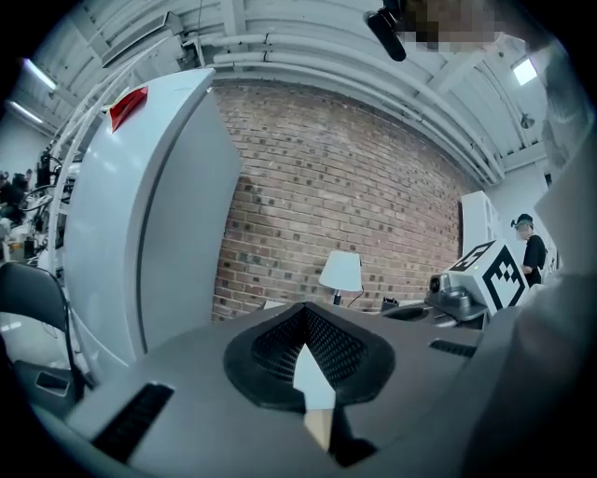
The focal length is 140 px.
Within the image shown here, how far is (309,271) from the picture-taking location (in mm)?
824

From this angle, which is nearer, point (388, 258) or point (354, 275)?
point (354, 275)

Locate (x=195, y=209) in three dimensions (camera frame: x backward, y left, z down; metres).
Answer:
(-0.425, 0.368, -0.093)

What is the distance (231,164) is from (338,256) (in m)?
0.684

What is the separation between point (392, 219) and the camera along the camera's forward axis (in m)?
0.923

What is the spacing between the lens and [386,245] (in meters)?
0.904

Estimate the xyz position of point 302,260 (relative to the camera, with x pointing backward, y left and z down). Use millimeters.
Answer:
(-824, -13, 142)

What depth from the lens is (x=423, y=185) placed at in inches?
39.39

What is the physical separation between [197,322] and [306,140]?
1251 mm

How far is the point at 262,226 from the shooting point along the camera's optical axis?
808mm

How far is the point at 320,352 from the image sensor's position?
80mm

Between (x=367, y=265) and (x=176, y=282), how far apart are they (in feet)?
3.274

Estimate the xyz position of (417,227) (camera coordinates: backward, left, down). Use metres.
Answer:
(-0.956, -0.948, -0.070)

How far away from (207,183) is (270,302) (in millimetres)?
684

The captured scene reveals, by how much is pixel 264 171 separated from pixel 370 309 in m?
1.165

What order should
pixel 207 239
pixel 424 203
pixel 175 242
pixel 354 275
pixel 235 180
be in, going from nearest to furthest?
pixel 175 242
pixel 207 239
pixel 354 275
pixel 235 180
pixel 424 203

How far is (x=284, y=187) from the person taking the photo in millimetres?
839

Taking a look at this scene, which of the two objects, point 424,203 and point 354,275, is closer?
point 354,275

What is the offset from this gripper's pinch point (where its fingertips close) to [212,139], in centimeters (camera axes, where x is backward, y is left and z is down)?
(-28.7, 32.2, -39.7)

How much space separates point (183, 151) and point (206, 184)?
0.565 ft

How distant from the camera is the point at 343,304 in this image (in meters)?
0.832

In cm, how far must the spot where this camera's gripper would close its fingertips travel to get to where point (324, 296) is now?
79.6

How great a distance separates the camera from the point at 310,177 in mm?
864

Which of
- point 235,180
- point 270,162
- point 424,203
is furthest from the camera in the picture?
point 424,203

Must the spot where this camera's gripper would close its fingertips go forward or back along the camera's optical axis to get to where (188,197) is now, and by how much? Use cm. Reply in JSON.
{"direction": "forward", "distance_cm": 26.5}

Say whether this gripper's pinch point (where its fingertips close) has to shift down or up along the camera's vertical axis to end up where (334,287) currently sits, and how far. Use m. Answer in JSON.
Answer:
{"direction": "down", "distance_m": 0.175}

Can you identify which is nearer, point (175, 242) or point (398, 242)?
point (175, 242)
